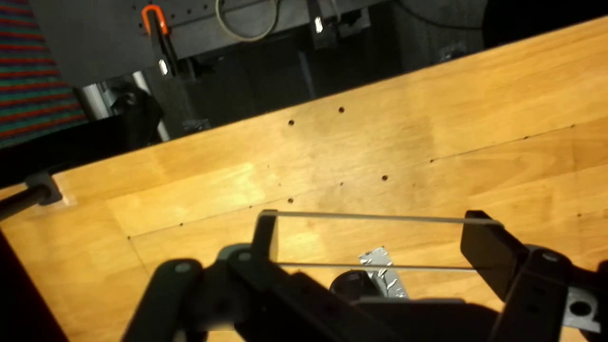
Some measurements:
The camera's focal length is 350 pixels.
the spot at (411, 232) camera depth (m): 0.594
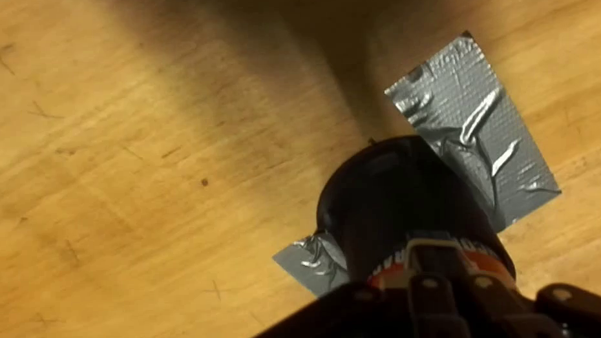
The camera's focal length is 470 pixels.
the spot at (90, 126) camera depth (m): 0.241
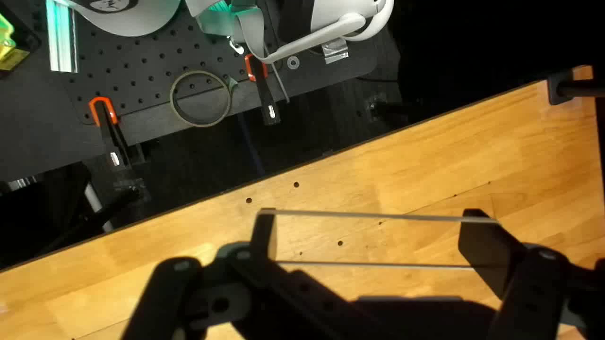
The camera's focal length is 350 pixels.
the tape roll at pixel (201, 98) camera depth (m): 0.527
